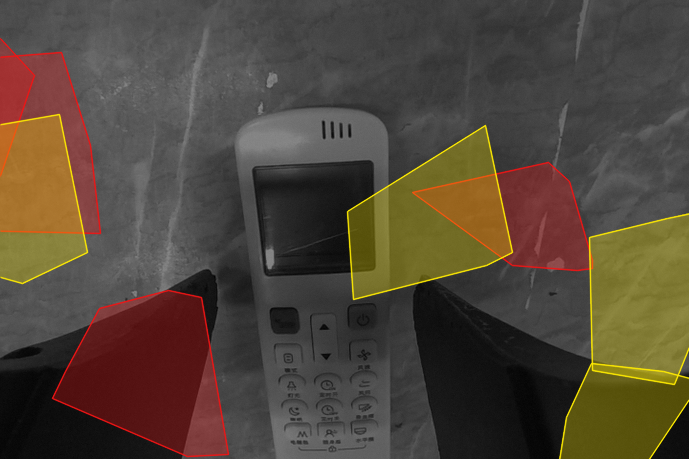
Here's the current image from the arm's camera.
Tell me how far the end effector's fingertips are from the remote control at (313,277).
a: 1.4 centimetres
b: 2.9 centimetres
a
